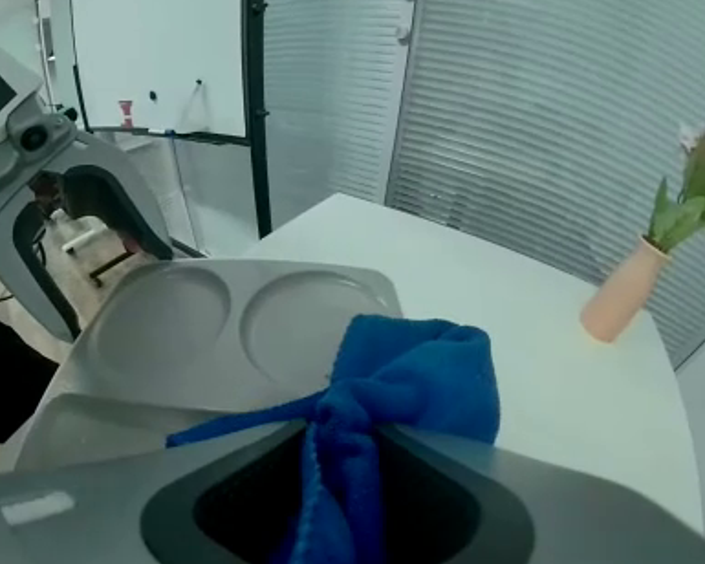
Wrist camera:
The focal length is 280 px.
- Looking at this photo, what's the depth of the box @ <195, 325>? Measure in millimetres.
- around 145 millimetres
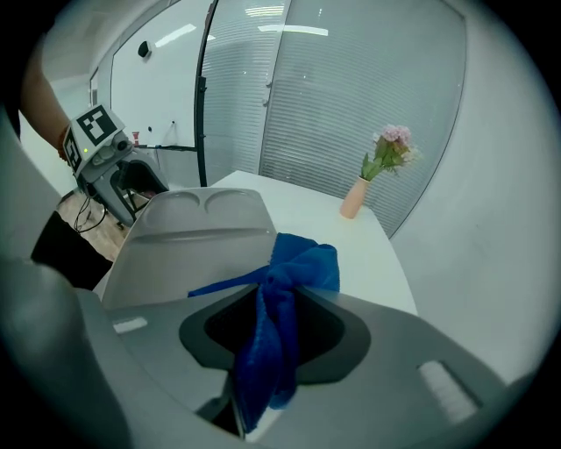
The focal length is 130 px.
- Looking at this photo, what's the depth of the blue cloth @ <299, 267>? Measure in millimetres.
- around 105 millimetres
